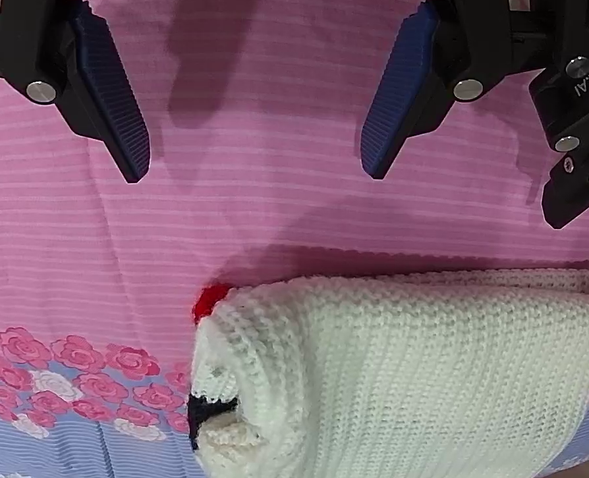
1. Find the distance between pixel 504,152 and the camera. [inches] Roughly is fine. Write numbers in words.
Six inches
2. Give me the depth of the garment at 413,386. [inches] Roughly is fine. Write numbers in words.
Six inches
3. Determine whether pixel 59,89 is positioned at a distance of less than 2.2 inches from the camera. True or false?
False
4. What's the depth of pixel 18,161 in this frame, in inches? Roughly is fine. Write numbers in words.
Five inches
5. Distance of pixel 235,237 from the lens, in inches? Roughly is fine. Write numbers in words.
Six inches
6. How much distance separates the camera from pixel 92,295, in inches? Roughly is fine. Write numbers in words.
Seven inches
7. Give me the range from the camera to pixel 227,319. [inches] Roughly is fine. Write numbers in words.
Five inches
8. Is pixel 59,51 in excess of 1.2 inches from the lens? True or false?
True
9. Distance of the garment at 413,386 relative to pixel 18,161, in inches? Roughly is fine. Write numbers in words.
Seven inches
